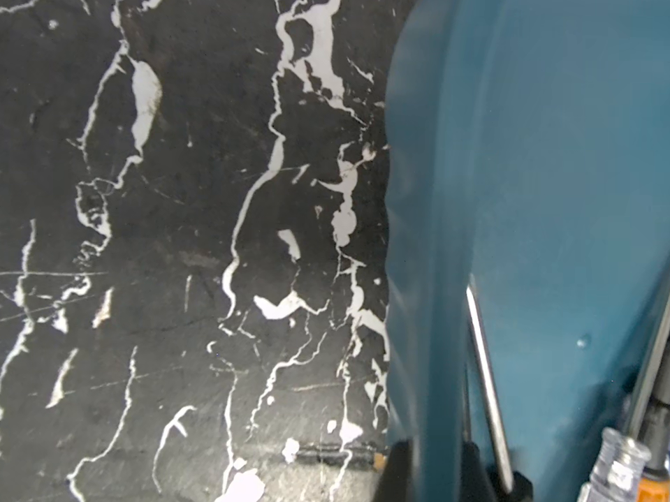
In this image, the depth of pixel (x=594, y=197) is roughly 14.4 cm.
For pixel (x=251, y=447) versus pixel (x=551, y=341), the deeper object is pixel (x=251, y=447).
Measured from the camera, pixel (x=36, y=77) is 16.6 cm away.
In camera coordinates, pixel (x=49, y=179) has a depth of 16.9 cm.
